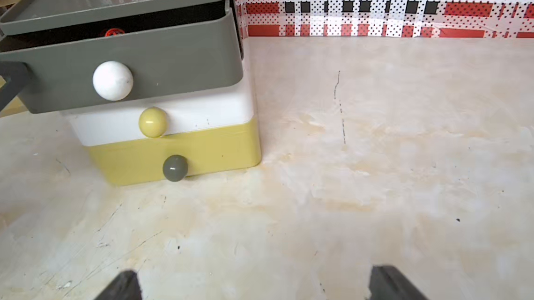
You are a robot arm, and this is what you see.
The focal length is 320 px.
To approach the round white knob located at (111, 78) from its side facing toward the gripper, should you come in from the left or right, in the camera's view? right
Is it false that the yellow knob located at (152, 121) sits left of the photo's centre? no
